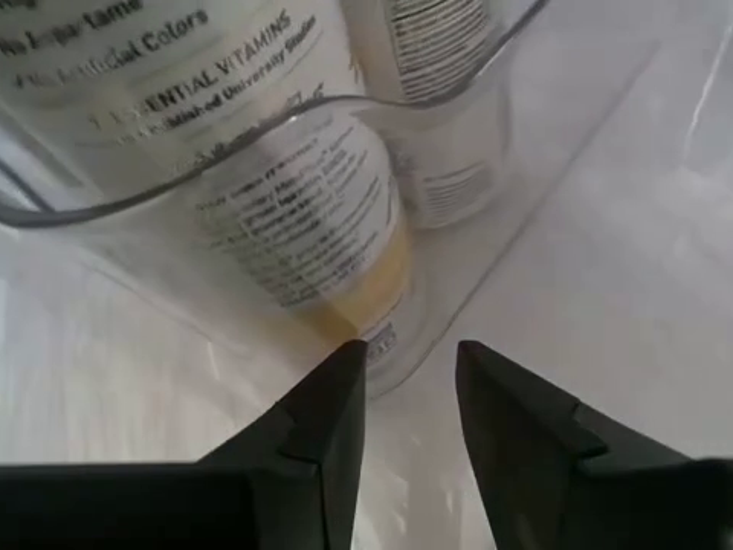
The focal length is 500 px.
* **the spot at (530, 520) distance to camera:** 6.9 cm
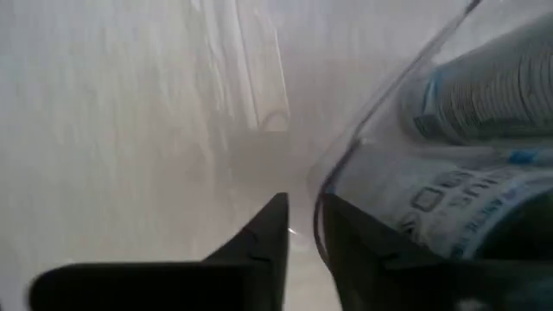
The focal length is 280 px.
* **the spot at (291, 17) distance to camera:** 21.4 cm
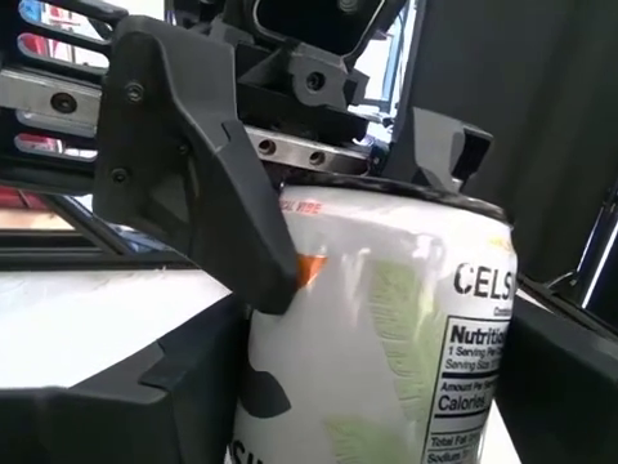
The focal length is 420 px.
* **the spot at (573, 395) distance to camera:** 6.5 cm
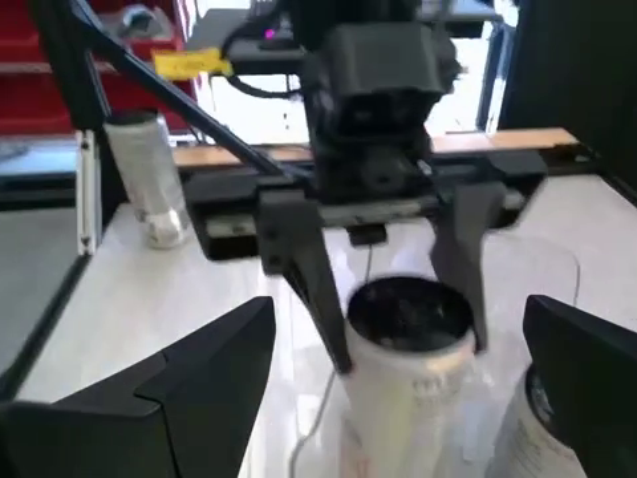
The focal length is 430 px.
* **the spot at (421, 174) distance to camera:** 22.3 cm
